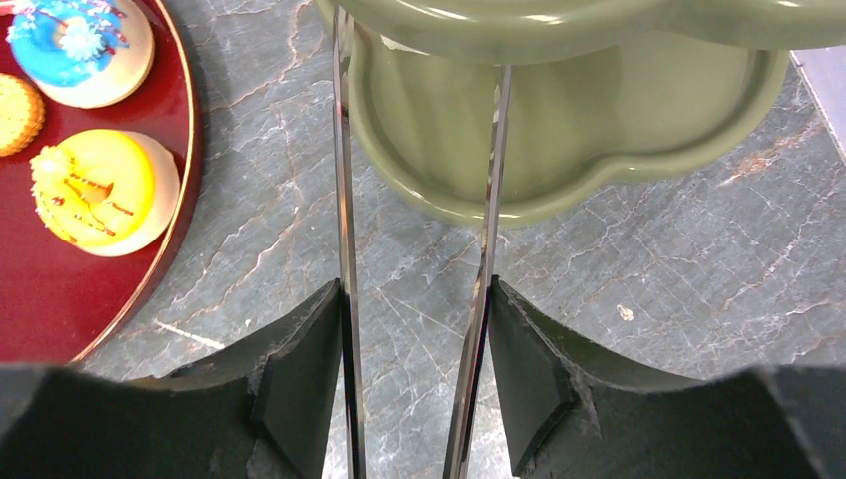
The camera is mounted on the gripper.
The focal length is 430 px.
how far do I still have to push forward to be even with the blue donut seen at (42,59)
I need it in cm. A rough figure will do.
14 cm.
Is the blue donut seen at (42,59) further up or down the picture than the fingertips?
Up.
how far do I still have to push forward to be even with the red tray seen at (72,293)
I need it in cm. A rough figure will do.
5 cm.
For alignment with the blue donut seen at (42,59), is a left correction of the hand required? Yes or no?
Yes.
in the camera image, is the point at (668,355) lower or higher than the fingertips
Lower.
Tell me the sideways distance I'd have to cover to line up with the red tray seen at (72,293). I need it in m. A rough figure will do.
Left 0.20 m.
